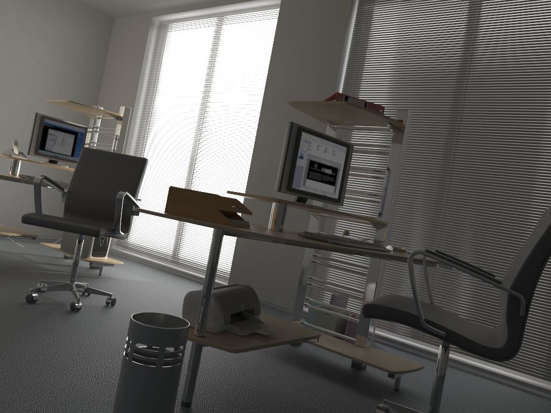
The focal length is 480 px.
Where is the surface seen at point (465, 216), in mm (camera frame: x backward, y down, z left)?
(-3458, 72, -1378)

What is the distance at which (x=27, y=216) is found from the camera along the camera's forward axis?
9.42 feet

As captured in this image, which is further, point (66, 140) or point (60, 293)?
point (66, 140)

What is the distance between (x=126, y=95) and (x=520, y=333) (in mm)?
5412

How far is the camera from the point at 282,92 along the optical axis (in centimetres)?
450

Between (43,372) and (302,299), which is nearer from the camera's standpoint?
(43,372)

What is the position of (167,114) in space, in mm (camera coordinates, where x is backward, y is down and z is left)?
(-5743, -1104, 1305)

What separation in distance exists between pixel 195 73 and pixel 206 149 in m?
0.96

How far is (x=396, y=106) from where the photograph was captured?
389 centimetres

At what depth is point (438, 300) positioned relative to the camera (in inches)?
138

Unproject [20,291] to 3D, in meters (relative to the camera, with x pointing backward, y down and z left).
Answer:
(-3.17, 0.57, 1.69)

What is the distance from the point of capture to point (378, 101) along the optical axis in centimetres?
398

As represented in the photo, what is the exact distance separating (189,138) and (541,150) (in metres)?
3.58

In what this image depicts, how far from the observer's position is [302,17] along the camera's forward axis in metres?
4.48

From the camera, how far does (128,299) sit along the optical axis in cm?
353

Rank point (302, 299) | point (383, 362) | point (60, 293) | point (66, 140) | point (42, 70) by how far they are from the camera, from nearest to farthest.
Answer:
point (383, 362)
point (302, 299)
point (60, 293)
point (66, 140)
point (42, 70)

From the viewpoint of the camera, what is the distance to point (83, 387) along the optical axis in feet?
6.18

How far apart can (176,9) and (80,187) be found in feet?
10.3

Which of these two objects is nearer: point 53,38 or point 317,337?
point 317,337

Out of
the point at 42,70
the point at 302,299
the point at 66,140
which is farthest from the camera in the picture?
the point at 42,70

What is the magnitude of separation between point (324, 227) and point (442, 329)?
244cm

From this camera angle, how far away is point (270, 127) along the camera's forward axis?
454cm

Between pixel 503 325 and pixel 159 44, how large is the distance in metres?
5.20
